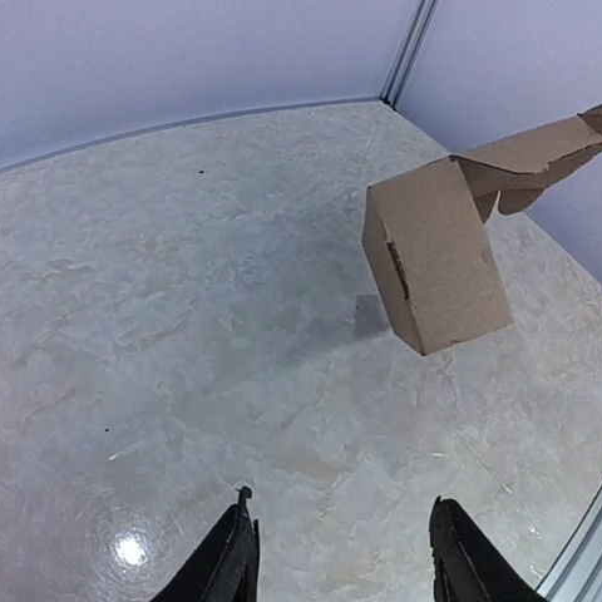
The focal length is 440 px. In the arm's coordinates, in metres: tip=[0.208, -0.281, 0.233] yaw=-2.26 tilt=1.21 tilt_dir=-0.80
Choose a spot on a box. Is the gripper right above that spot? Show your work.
Box: at (424, 238)
Going straight down, the gripper lands at: (249, 590)
Gap right in the picture ≈ 0.051 m
Gap up in the picture ≈ 0.144 m
Picture right, in the arm's axes = (cos(yaw), sin(yaw)) = (cos(-2.26), sin(-2.26)) = (-0.636, -0.772)
Picture up, in the arm's axes = (-sin(yaw), cos(yaw)) = (0.772, -0.636)
Move = gap right * picture right + gap up * picture up = 0.051 * (-0.636, -0.772) + 0.144 * (0.772, -0.636) = (0.079, -0.131) m
New position = tip + move = (0.208, -0.281) + (0.079, -0.131) = (0.287, -0.412) m
Distance to move = sqrt(0.079^2 + (-0.131)^2) = 0.153 m
Lined up (within 0.02 m)? 0.153 >= 0.02, so no
